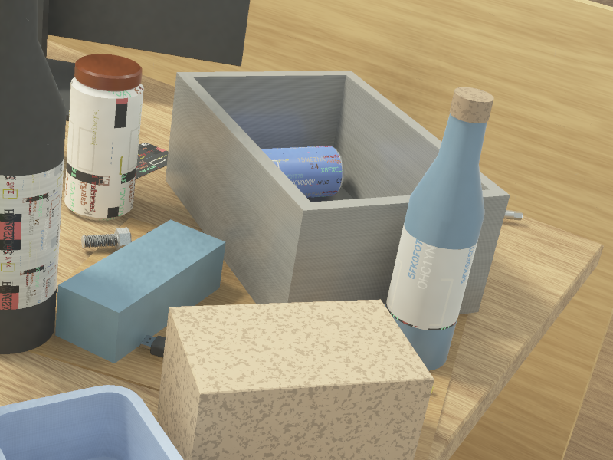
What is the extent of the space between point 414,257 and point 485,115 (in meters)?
0.125

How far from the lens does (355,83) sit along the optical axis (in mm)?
1108

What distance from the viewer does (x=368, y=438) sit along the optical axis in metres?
0.701

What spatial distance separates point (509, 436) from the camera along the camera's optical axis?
1.486 meters

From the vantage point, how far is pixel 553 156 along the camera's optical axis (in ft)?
4.314

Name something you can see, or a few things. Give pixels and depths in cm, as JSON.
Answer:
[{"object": "bolt", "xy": [108, 239], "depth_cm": 95.0}, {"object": "jar", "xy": [103, 136], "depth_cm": 96.3}]

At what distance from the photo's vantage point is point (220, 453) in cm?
66.8

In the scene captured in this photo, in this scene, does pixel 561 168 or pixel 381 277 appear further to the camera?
pixel 561 168

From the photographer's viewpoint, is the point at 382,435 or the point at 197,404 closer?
the point at 197,404

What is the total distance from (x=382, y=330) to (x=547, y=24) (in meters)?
0.659

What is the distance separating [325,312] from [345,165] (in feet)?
1.370

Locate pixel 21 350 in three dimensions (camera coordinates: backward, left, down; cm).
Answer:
(-80.1, 21.7, 9.2)

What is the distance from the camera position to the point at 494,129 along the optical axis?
134.2cm

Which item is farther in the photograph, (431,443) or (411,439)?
(431,443)

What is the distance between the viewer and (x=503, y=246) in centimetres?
109.6

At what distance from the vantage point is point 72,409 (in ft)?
2.226

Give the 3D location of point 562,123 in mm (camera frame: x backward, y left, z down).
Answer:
(-1294, -315, -132)

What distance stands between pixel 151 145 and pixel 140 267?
358mm
